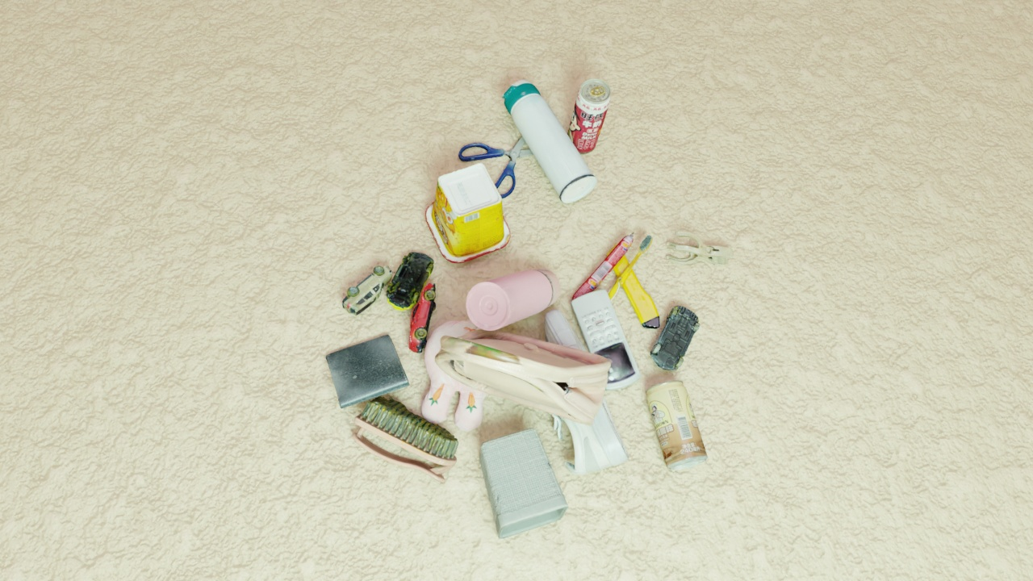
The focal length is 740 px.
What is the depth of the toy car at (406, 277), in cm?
111.7
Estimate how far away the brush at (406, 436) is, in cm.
100.4
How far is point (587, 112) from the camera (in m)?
1.185
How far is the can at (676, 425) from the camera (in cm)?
104.1
